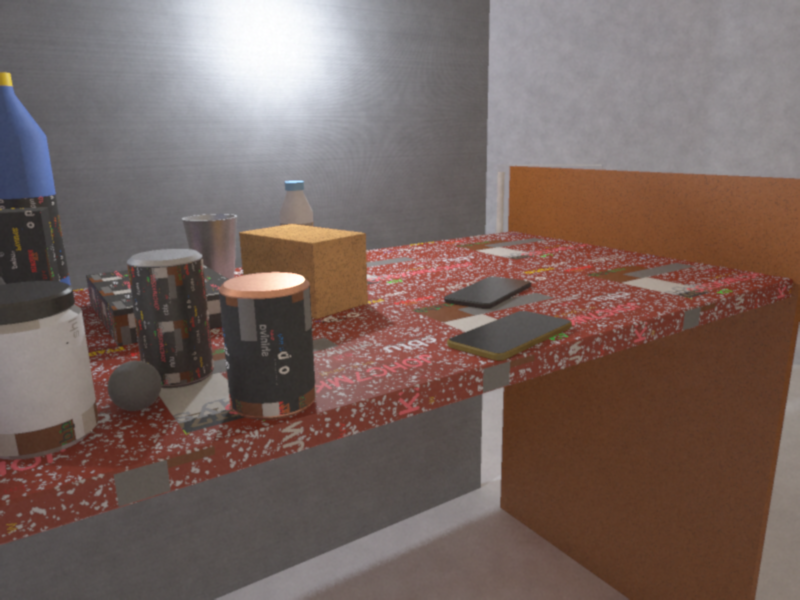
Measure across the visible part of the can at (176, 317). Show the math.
Real span: about 6.4 cm
Endpoints: (135, 322), (207, 314)
Span in pixels = sqrt((207 - 135)^2 + (322 - 314)^2) = 72 px
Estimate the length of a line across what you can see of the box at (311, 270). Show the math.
Real span: about 17.6 cm
Endpoints: (243, 273), (366, 269)
Span in pixels = sqrt((366 - 243)^2 + (273 - 269)^2) = 123 px
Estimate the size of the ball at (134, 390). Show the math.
Real span: about 4.1 cm
Endpoints: (134, 361), (134, 410)
Span in pixels = 410 - 361 = 49 px
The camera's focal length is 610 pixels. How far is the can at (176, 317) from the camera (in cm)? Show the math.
Depth = focal length * real span / span in pixels = 610 * 6.4 / 72 = 54.2 cm
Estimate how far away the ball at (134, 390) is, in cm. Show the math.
Depth = focal length * real span / span in pixels = 610 * 4.1 / 49 = 51.0 cm
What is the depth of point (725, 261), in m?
1.02
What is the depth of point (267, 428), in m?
0.49
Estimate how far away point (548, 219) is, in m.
1.34
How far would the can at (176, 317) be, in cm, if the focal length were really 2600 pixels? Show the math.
Depth = focal length * real span / span in pixels = 2600 * 6.4 / 72 = 231.1 cm
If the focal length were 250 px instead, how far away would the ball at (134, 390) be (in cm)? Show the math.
Depth = focal length * real span / span in pixels = 250 * 4.1 / 49 = 20.9 cm
